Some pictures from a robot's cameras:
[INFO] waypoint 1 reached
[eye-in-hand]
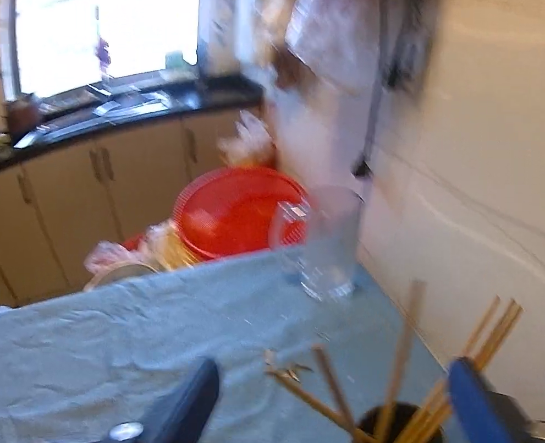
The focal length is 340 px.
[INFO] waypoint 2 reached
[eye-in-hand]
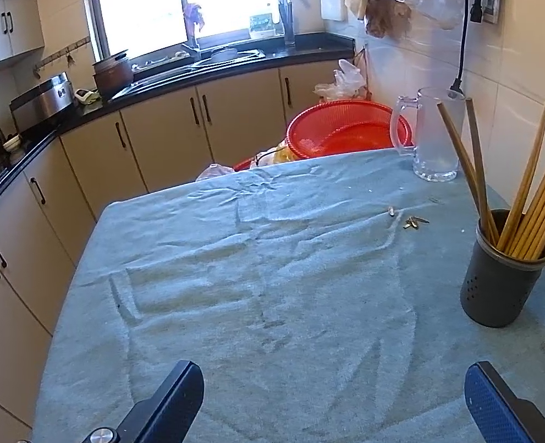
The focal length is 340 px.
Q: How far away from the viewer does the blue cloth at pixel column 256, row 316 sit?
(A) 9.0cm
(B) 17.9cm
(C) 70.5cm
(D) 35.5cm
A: (D)
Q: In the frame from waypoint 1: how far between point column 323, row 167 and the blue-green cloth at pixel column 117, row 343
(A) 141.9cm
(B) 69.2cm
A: (B)
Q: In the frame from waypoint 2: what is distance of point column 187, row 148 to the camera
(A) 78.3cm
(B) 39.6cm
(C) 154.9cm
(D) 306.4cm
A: (C)
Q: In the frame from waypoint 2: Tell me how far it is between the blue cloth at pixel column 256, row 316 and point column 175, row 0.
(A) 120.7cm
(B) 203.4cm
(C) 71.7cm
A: (B)
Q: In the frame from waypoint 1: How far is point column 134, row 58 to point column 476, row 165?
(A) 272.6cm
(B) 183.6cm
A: (B)
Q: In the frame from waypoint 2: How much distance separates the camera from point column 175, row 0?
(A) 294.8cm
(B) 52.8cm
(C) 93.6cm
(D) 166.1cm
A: (D)
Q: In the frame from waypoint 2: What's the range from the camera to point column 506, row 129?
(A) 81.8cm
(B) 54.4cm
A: (B)
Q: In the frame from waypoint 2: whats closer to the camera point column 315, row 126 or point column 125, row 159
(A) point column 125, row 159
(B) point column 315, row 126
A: (B)
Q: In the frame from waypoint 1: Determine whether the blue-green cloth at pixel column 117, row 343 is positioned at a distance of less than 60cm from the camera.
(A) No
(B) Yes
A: (B)
